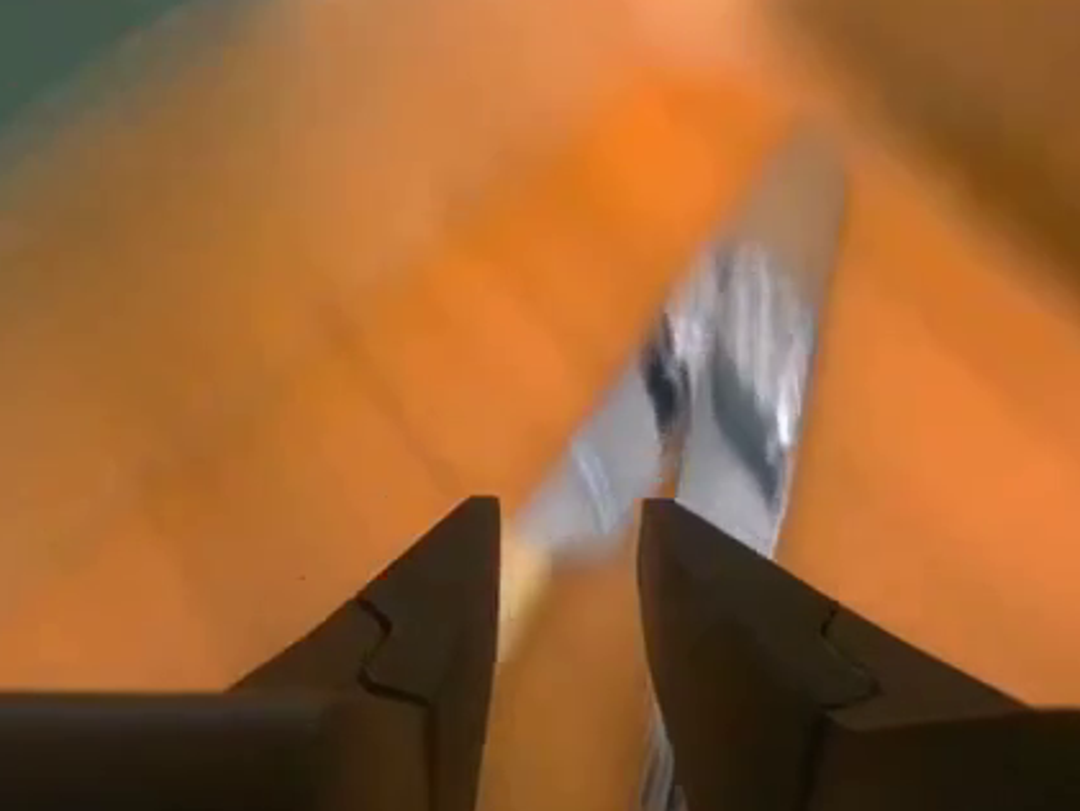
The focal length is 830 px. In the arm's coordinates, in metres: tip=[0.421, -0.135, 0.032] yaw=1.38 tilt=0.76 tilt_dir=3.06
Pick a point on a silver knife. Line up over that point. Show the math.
Silver knife: at (729, 424)
Going straight down, the gripper lands at: (586, 586)
Offset right in the image ≈ 0.028 m
Offset up in the image ≈ 0.030 m
Image right, in the arm's axes = (cos(yaw), sin(yaw)) = (cos(1.38), sin(1.38)) = (0.190, 0.982)
Image up, in the arm's axes = (-sin(yaw), cos(yaw)) = (-0.982, 0.190)
Move = offset right × image right + offset up × image up = 0.028 × (0.190, 0.982) + 0.030 × (-0.982, 0.190) = (-0.024, 0.033) m
Goal = tip + move = (0.421, -0.135) + (-0.024, 0.033) = (0.397, -0.102) m
Distance to move = √((-0.024)² + 0.033²) = 0.041 m
Lined up already (within 0.02 m)? 0.041 ≥ 0.02, so no
